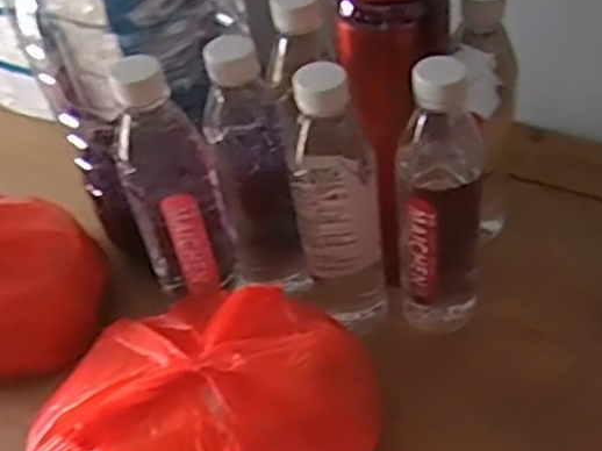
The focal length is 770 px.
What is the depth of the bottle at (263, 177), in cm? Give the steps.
Edges: (224, 35), (272, 284)
Real size ≈ 17.7 cm
Size in the image = √((272 − 224)² + (284 − 35)²) = 254 px
Depth = focal length × real size ÷ size in the image = 770 × 17.7 ÷ 254 = 53.7 cm
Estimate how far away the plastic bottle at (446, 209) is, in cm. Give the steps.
Edges: (439, 56), (439, 332)
Real size ≈ 19.2 cm
Size in the image = 332 − 56 = 276 px
Depth = focal length × real size ÷ size in the image = 770 × 19.2 ÷ 276 = 53.6 cm
